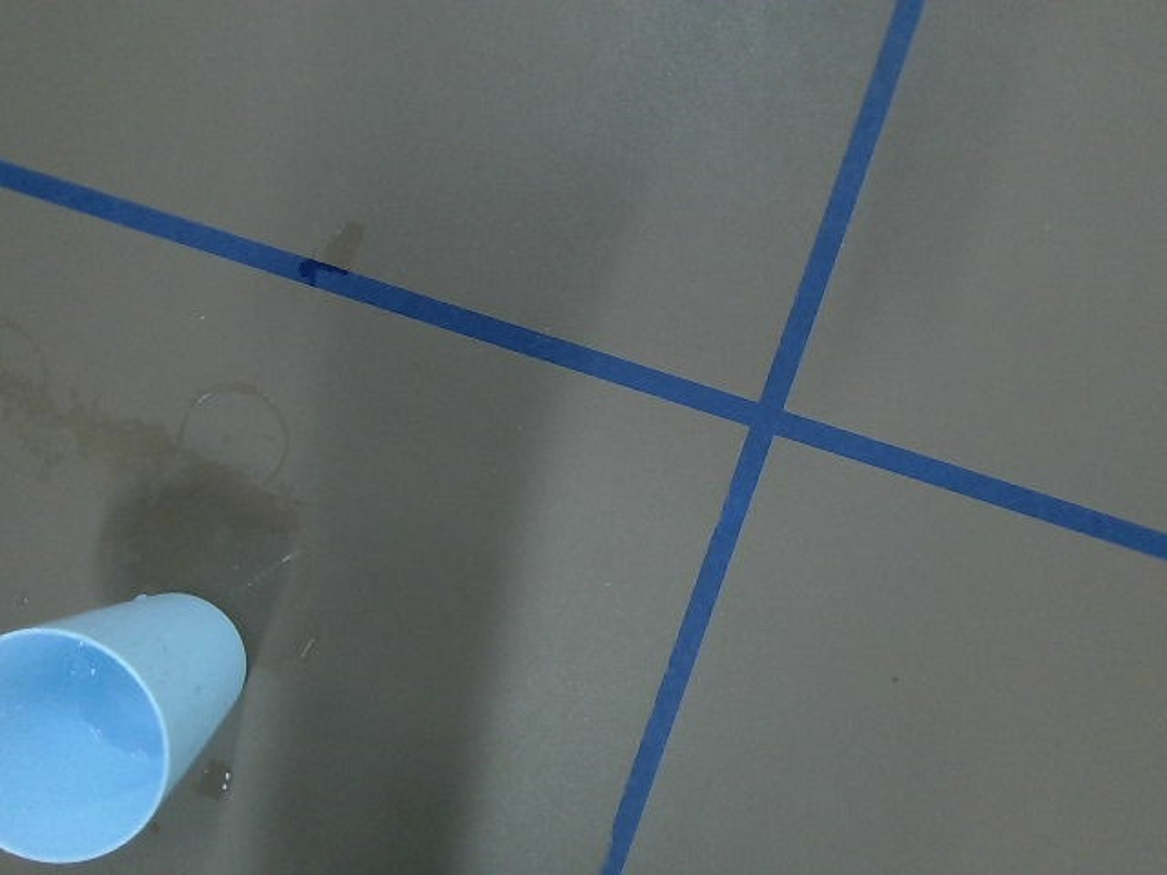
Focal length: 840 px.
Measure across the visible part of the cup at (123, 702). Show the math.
True size ≈ 7.8 cm
Endpoints: (123, 604), (123, 843)
Size in the image = 843 - 604 = 239 px
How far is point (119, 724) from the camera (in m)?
0.331
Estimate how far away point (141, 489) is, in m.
0.341
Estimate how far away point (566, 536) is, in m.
0.338
